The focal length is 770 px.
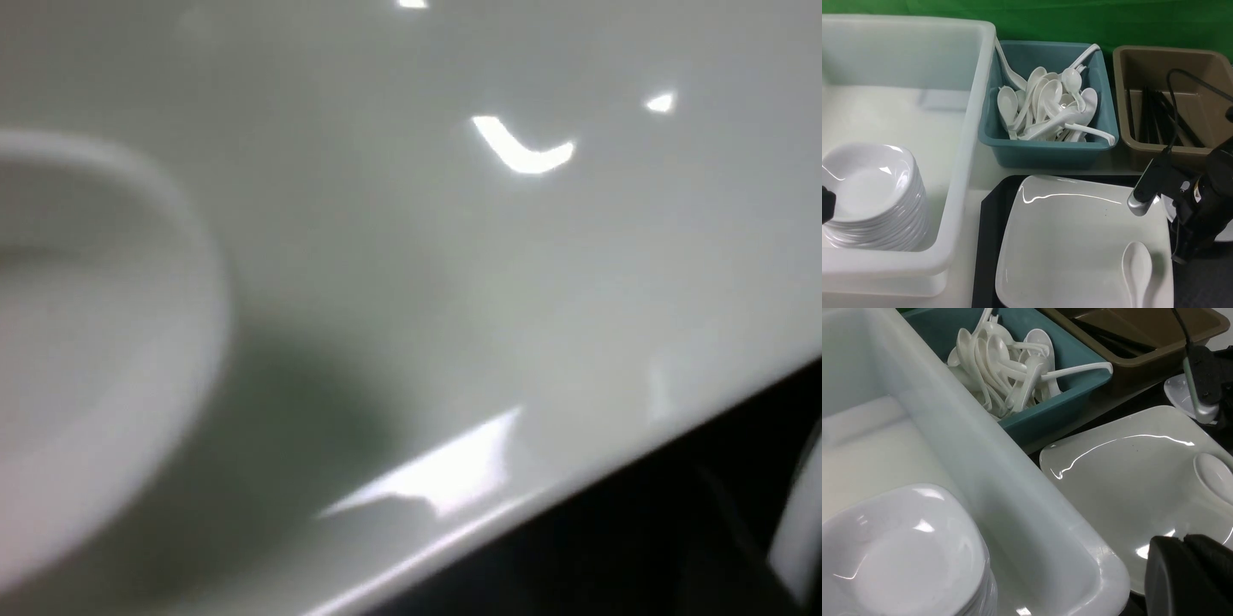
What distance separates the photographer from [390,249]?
0.105m

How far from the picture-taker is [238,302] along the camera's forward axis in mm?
102

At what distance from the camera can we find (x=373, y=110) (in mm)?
101

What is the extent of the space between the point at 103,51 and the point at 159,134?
0.42 inches

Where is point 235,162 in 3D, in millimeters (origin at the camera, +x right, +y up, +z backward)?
(-22, 18, -100)

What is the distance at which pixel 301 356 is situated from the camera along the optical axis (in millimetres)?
105

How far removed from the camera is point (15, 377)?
0.083 meters

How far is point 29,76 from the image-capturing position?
9.4 cm

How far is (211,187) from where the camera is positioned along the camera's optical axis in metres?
0.100

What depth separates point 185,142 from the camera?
0.099 metres

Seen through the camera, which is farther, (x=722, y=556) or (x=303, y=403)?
(x=303, y=403)

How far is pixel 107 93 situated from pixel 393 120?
34mm

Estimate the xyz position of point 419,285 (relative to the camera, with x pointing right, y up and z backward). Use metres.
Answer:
(0.001, 0.003, -0.106)

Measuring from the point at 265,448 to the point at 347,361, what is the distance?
0.051 ft

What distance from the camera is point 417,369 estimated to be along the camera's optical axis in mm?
107

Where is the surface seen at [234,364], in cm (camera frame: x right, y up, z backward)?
(-2.3, -0.7, -10.3)

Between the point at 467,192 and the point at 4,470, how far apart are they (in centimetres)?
6.3

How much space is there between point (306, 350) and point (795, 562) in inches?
2.67

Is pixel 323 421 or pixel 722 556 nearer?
pixel 722 556
